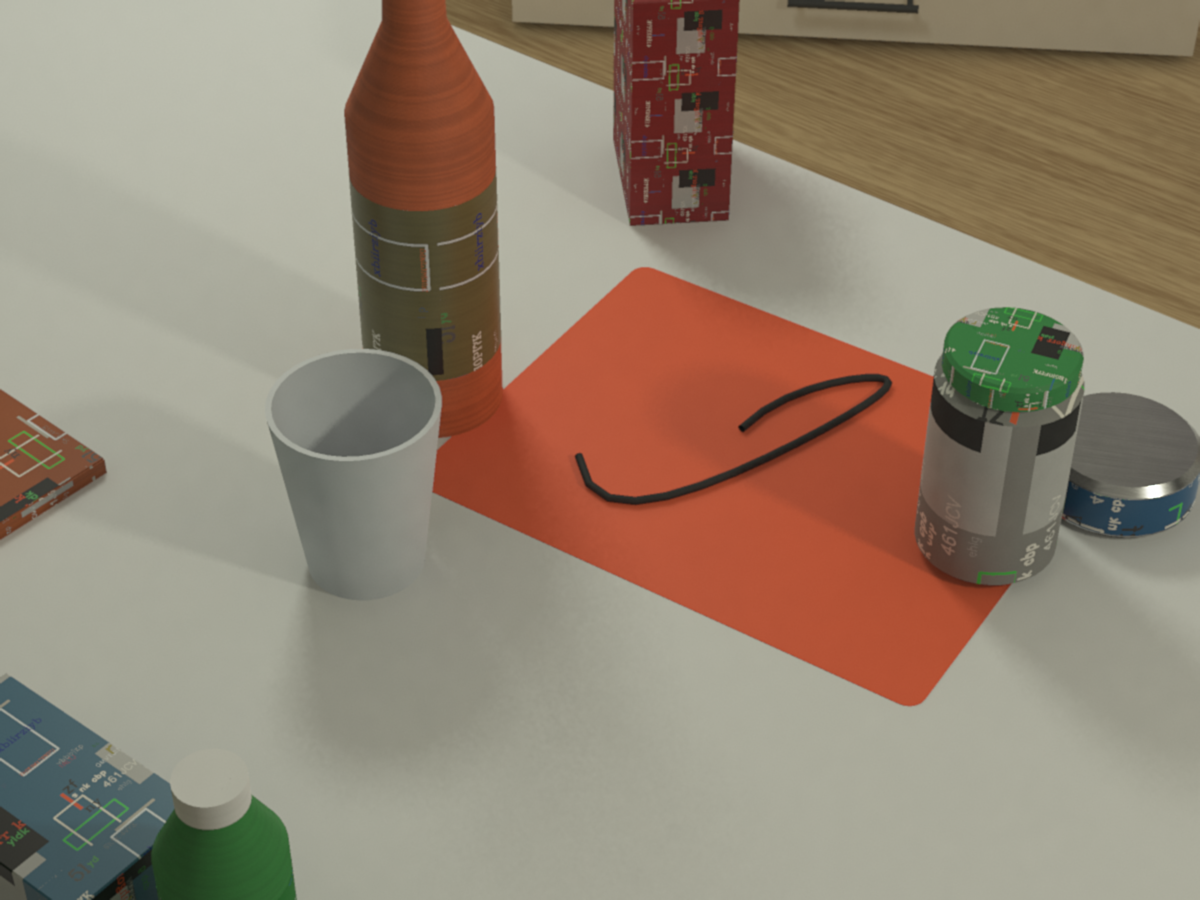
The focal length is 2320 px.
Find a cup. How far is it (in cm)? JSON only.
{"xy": [359, 496], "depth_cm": 111.1}
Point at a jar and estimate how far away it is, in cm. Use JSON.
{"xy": [999, 445], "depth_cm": 111.2}
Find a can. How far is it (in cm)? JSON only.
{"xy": [1131, 467], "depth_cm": 119.6}
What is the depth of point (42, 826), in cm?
97.6
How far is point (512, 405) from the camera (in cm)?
128.7
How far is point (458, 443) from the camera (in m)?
1.26
